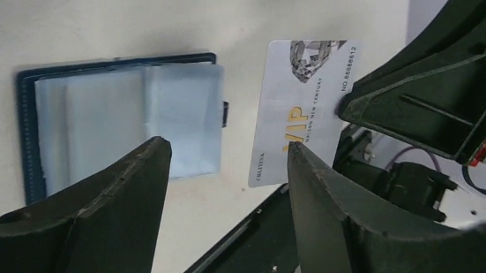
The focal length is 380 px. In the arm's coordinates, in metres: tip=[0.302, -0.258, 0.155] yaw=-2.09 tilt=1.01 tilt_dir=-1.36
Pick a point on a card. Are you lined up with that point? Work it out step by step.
Card: at (310, 70)
Spot straight below the gripper: (66, 91)
Offset right in the picture ≈ 0.066 m
Offset up in the picture ≈ 0.020 m
Picture right, in the arm's axes = (cos(yaw), sin(yaw)) = (cos(-2.09), sin(-2.09)) = (-0.496, -0.868)
Picture up, in the arm's axes = (-sin(yaw), cos(yaw)) = (0.868, -0.496)
Move = offset right · picture right + offset up · picture up = 0.066 · (-0.496, -0.868) + 0.020 · (0.868, -0.496) = (-0.015, -0.067) m
Goal = tip + move = (0.302, -0.258) + (-0.015, -0.067) = (0.287, -0.325) m
Length of the move = √((-0.015)² + (-0.067)²) = 0.069 m
Lined up (within 0.02 m)? 0.069 ≥ 0.02, so no
